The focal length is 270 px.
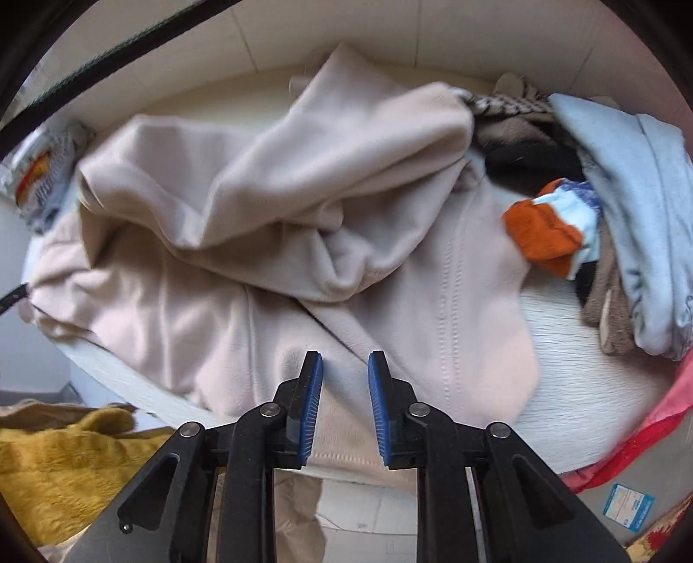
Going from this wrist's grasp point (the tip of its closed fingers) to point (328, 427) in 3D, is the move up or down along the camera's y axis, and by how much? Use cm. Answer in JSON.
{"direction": "down", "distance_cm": 3.4}

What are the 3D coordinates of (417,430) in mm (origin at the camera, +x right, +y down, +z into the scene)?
(22, 43, 71)

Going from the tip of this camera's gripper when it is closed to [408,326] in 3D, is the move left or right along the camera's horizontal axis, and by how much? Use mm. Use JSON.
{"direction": "right", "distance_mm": 34}

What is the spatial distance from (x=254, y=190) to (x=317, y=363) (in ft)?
0.272

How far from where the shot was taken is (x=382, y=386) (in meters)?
0.093

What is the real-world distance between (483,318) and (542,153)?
144mm

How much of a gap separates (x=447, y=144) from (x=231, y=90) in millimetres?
279

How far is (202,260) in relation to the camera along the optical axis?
0.456 feet

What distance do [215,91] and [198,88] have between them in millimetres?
43

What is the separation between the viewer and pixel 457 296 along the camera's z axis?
14.8 cm

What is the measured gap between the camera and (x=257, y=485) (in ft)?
0.154

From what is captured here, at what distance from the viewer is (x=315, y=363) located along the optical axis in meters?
0.110

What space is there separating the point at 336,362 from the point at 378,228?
76mm

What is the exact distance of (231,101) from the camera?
0.777 ft

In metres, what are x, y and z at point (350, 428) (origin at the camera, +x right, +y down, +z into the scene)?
(0.002, 0.071, 0.123)

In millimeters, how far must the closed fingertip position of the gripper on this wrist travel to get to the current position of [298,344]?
28

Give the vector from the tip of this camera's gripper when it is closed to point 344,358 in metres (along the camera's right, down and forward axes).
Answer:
(-0.002, -0.001, 0.003)

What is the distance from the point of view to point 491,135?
16.3 cm

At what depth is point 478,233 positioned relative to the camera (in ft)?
0.507

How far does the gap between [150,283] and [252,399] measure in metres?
0.112

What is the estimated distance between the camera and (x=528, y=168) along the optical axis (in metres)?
0.152

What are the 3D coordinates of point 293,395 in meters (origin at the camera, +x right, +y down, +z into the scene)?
(-0.019, 0.038, 0.090)
